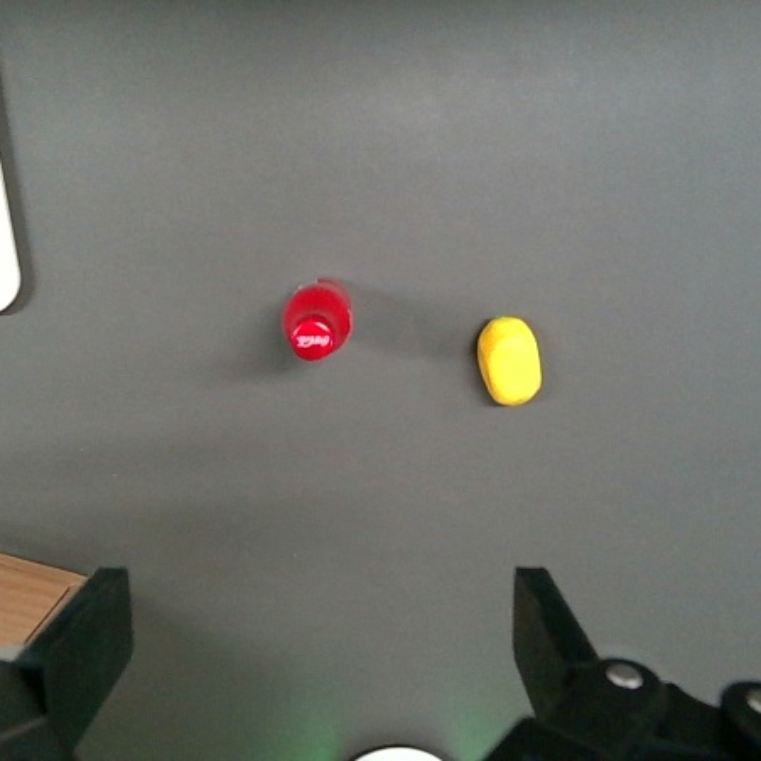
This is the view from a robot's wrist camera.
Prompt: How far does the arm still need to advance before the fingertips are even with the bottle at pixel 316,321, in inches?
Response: 10.7 inches

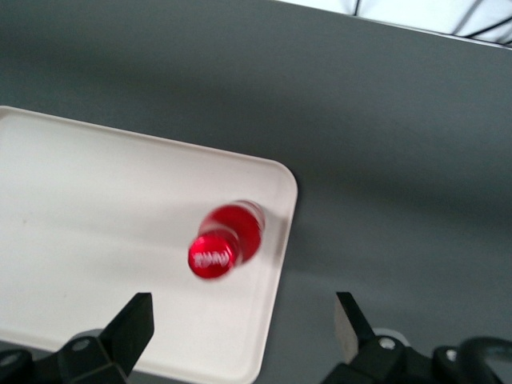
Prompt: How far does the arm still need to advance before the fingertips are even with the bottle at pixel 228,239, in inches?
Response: 1.0 inches

